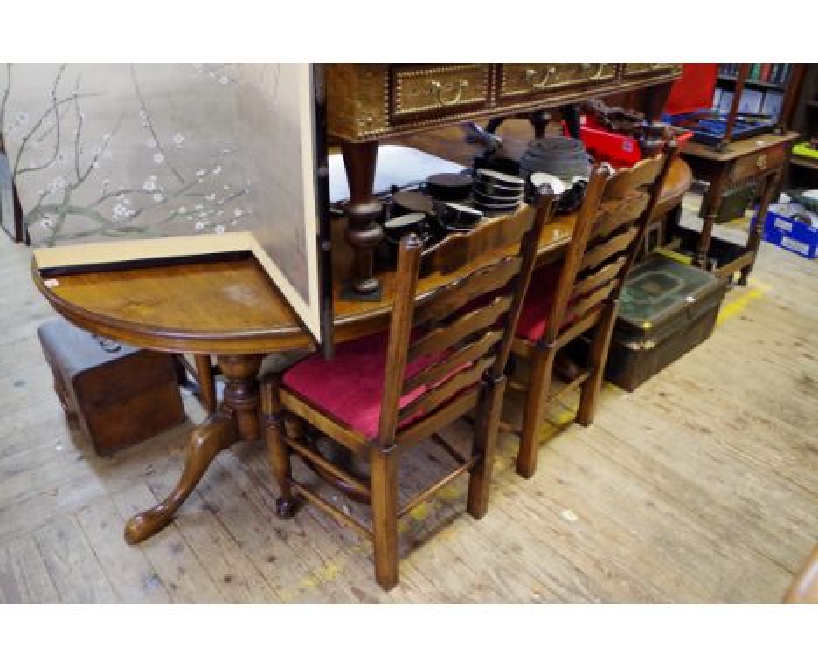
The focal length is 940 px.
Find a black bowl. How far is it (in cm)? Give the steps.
Pixel: (500, 178)
Opposite edges: (476, 175), (525, 185)
Span in the image = √((525 - 476)² + (185 - 175)²) = 50 px
True span ≈ 16.8 cm
Depth = focal length × true span / span in the image = 940 × 16.8 / 50 = 315.8 cm
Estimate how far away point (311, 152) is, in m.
2.34
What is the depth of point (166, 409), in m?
3.64
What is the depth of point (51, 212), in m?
2.71
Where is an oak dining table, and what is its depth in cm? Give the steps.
Pixel: (236, 327)
Opposite edges: (74, 322), (682, 196)
Span in the image = √((682 - 74)² + (322 - 196)²) = 621 px
True span ≈ 182.3 cm
Depth = focal length × true span / span in the image = 940 × 182.3 / 621 = 275.9 cm
